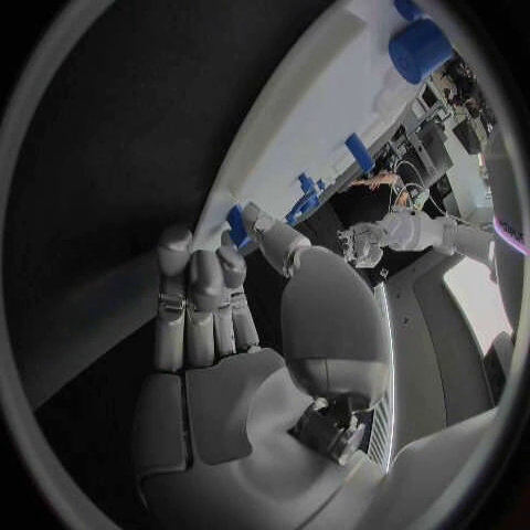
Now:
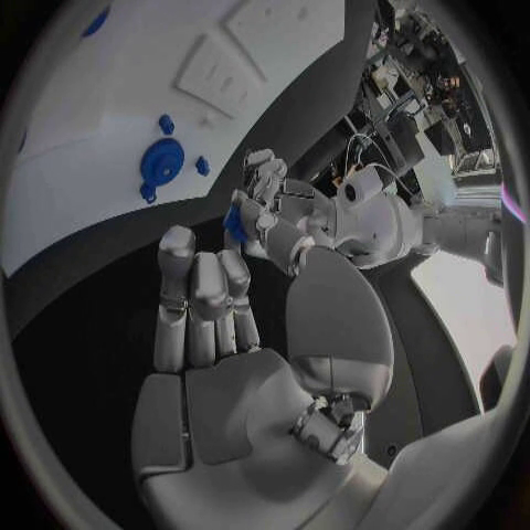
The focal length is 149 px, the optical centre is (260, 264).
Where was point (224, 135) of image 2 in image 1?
[329, 181]
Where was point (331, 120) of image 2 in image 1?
[378, 149]
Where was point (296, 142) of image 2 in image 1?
[353, 170]
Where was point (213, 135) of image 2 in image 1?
[326, 183]
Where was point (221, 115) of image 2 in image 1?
[335, 173]
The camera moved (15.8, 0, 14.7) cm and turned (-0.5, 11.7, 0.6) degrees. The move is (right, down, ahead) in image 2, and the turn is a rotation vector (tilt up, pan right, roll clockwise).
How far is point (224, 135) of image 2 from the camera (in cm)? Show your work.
Same point in image 1: (329, 181)
Lens distortion: too large to triangulate
Depth ≈ 20.4 cm
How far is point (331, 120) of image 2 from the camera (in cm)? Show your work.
Same point in image 1: (378, 149)
Lens distortion: too large to triangulate
Depth ≈ 41.8 cm
